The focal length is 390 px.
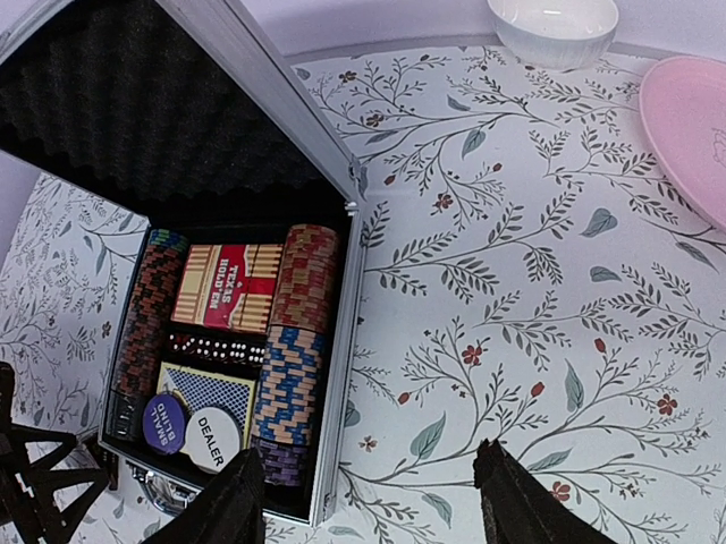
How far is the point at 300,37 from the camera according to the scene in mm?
395

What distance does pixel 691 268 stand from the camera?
0.675 feet

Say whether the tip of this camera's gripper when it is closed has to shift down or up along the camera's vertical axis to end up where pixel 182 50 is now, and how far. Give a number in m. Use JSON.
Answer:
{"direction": "up", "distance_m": 0.139}

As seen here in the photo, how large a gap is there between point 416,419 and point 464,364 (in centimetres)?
4.6

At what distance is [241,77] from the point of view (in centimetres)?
12.5

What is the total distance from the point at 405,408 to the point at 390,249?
110mm

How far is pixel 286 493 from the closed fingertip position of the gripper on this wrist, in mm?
140

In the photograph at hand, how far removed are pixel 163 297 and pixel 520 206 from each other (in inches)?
10.97

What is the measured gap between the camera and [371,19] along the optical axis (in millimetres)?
361

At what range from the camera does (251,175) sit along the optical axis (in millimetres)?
253

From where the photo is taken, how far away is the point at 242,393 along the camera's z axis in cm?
23.8

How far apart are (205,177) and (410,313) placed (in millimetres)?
172

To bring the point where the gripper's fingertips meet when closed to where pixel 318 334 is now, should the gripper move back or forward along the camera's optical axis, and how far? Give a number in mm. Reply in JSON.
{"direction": "forward", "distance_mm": 136}

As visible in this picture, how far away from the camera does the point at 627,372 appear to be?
0.654ft

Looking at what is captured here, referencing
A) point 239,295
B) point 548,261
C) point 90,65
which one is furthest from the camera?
point 239,295

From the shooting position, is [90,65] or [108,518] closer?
[90,65]

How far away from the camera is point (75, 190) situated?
0.446 meters

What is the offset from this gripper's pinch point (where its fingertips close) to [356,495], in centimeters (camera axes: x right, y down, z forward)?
(-0.7, 9.2, 12.5)

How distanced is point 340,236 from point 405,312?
6.6 centimetres

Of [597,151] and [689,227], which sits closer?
[689,227]

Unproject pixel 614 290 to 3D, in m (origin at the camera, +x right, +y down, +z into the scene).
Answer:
(0.165, 0.014, 0.220)

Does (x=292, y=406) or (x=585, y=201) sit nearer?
(x=292, y=406)

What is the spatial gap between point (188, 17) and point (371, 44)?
1.071 ft

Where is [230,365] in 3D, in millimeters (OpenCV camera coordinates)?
(-95, 68, 257)

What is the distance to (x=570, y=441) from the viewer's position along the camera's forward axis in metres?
0.196

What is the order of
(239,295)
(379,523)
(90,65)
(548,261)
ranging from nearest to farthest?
(90,65), (379,523), (548,261), (239,295)

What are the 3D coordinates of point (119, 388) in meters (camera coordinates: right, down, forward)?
(-0.187, 0.090, 0.245)
